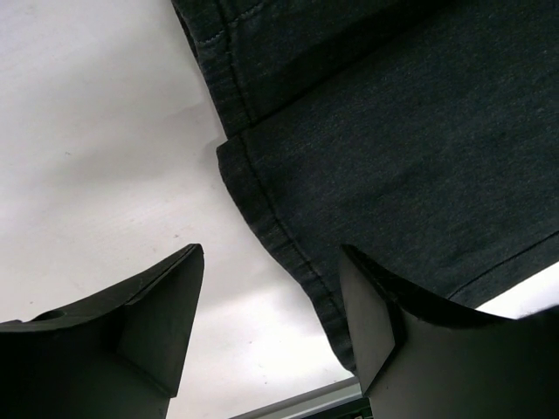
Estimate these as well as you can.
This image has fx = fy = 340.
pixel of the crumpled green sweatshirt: no crumpled green sweatshirt visible
